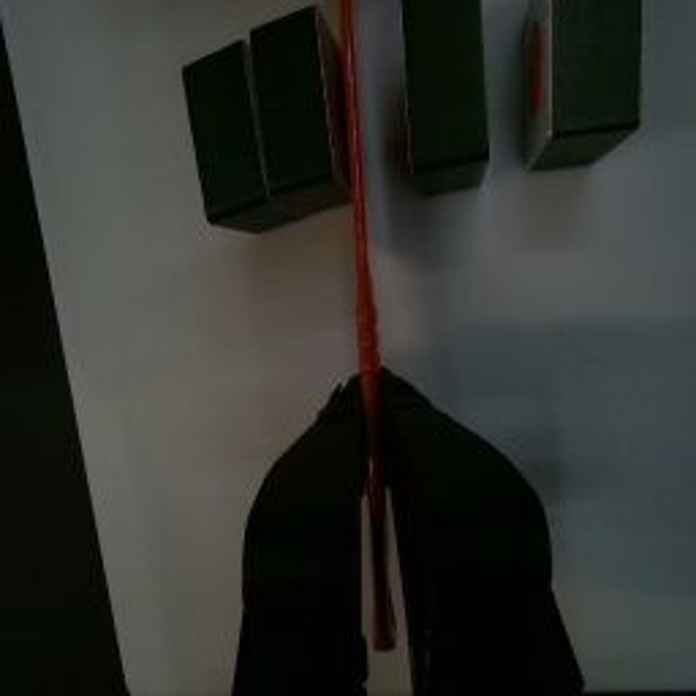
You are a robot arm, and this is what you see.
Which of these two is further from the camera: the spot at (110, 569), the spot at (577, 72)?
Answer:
the spot at (110, 569)
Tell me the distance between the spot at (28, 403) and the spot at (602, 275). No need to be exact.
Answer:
226 mm
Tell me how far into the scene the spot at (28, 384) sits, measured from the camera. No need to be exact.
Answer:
183 mm
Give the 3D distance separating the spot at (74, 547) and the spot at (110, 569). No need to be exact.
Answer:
19 mm
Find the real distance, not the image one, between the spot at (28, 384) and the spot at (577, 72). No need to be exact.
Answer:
219 mm
